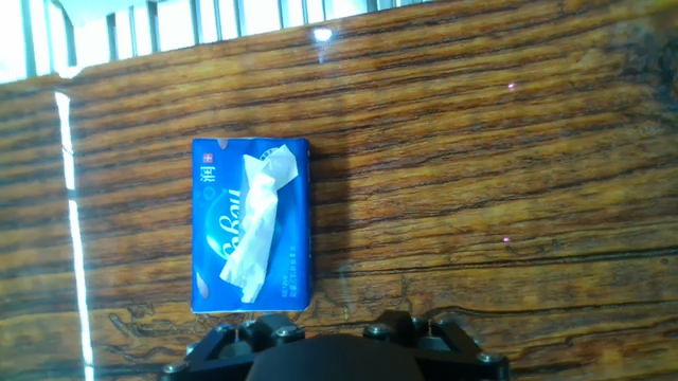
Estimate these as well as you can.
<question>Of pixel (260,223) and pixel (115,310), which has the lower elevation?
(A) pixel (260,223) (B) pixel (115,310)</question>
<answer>(B) pixel (115,310)</answer>
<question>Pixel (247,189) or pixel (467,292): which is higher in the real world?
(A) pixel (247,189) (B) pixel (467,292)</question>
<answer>(A) pixel (247,189)</answer>
